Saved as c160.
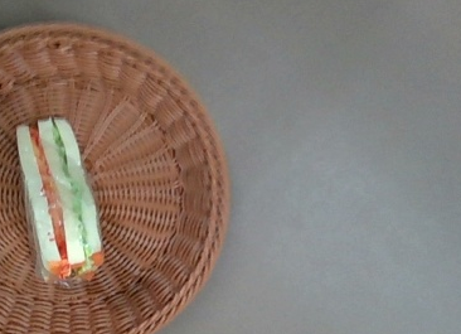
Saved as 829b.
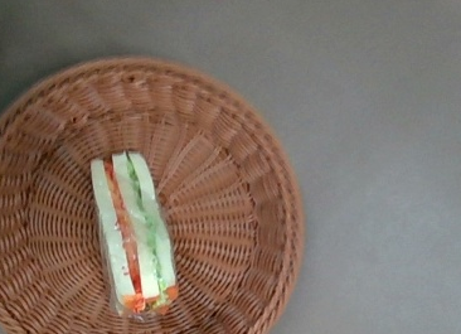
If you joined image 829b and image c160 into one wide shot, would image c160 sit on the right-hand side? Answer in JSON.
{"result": "yes"}

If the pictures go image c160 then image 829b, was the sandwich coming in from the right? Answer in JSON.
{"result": "no"}

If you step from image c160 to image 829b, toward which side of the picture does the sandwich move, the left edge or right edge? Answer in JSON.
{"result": "right edge"}

